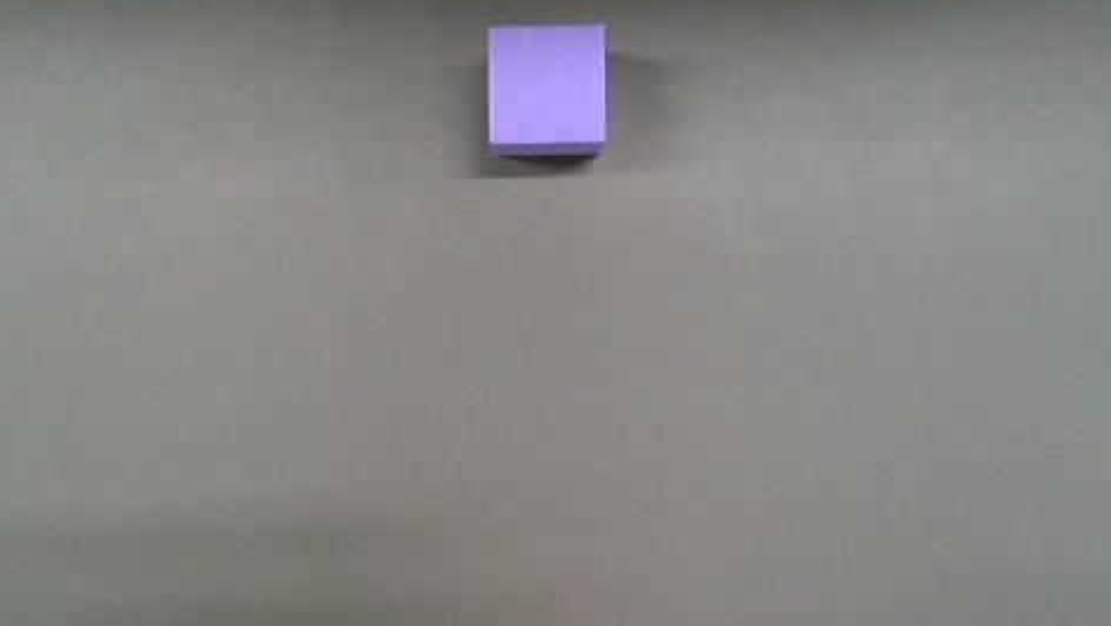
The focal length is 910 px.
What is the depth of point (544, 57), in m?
0.472
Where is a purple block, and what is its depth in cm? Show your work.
Position in the image: (547, 69)
Endpoints: (546, 27), (546, 154)
Apparent size = 154 - 27 = 127 px
True size: about 6.4 cm
Distance = focal length * true size / apparent size = 910 * 6.4 / 127 = 45.9 cm
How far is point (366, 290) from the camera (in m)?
0.548
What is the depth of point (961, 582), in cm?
56.1
